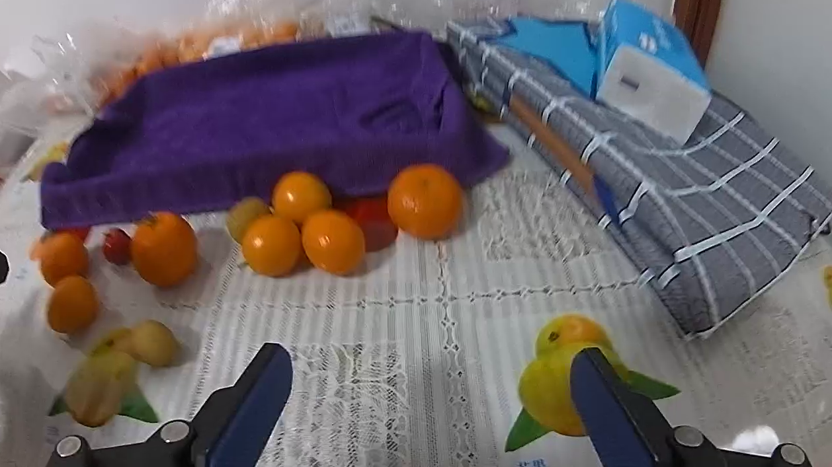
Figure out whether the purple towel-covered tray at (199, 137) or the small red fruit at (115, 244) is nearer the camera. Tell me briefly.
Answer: The small red fruit, it seems.
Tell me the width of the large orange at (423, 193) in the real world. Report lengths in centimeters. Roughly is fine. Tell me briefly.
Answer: Around 4 centimetres across.
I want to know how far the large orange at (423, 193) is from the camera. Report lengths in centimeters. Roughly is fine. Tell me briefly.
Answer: Somewhere near 21 centimetres.
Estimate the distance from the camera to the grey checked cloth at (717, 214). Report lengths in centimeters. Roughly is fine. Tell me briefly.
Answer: Close to 21 centimetres.
